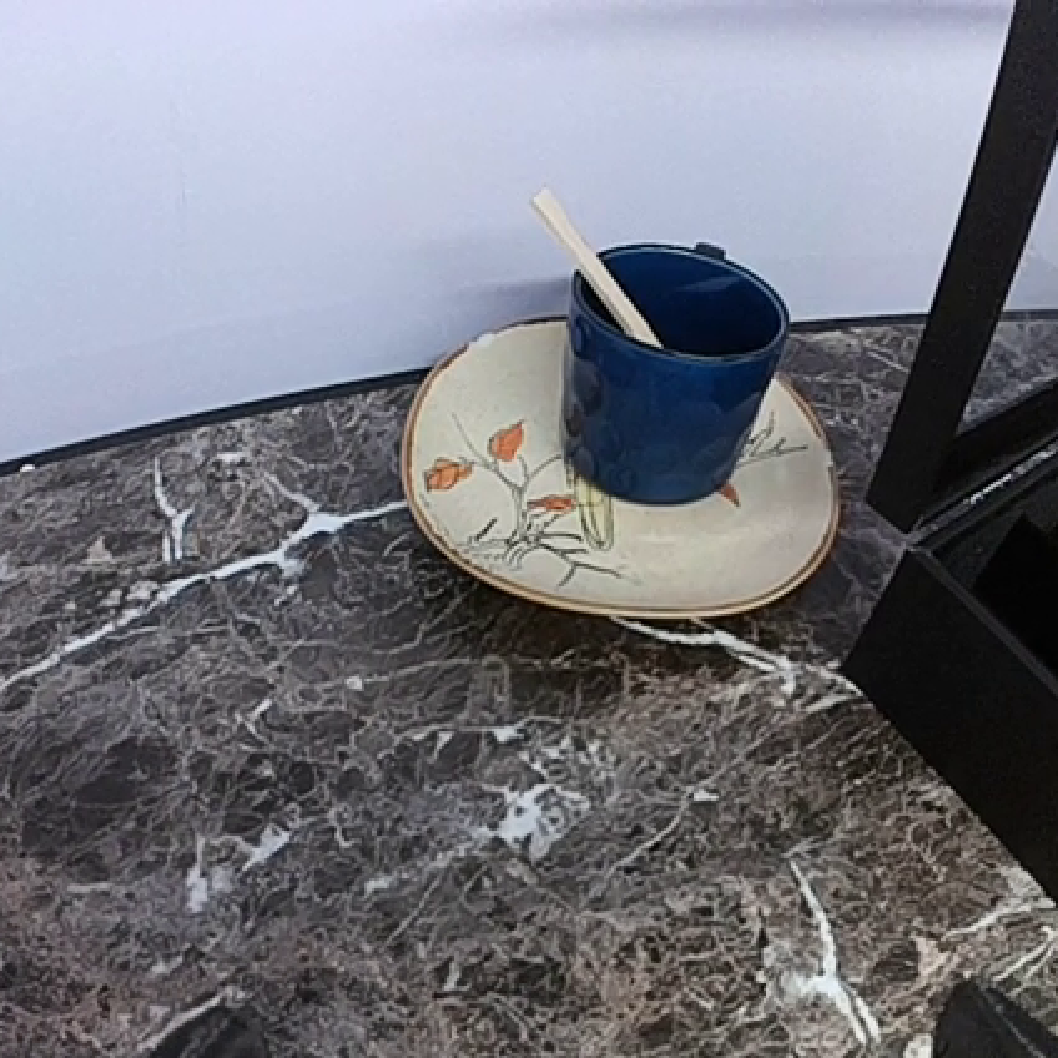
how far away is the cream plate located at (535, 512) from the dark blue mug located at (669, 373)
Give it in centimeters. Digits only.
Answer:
9.1
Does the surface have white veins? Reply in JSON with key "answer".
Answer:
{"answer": "yes"}
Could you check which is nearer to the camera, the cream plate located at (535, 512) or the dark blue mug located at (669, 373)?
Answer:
dark blue mug
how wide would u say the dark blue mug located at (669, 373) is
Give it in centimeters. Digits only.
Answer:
8.4
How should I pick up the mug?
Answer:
Grip it gently by its sides or handle and keep it upright so the stick inside doesn't fall out.
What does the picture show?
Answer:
A blue mug holding a pale wooden stick sits on a cream plate with a plant design, on a dark marble-patterned surface beside a black frame-like object.
